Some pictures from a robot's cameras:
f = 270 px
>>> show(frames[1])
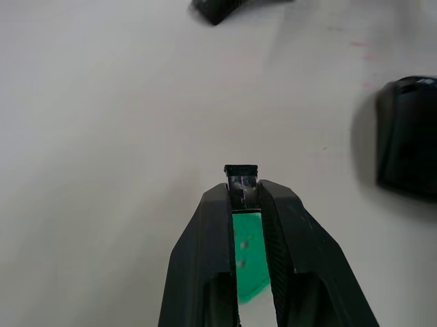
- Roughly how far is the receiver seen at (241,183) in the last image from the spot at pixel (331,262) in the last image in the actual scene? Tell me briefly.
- Looks like 4.7 cm.
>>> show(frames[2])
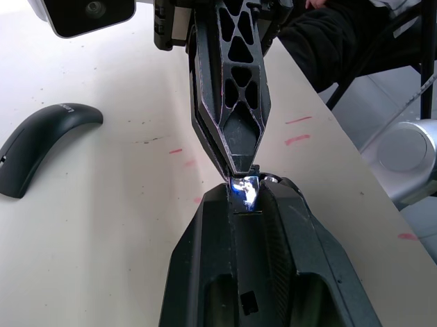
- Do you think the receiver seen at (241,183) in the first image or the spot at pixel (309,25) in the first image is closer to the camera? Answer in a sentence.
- I'd say the receiver seen at (241,183) in the first image.
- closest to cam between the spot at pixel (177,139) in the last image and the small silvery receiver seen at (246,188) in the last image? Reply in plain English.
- Going with the small silvery receiver seen at (246,188) in the last image.
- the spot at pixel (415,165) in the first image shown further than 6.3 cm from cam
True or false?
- true
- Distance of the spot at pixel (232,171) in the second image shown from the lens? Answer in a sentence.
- The camera is 10.3 cm from the spot at pixel (232,171) in the second image shown.
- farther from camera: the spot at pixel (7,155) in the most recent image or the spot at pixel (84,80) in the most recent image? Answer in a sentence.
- The spot at pixel (84,80) in the most recent image, it's more distant.
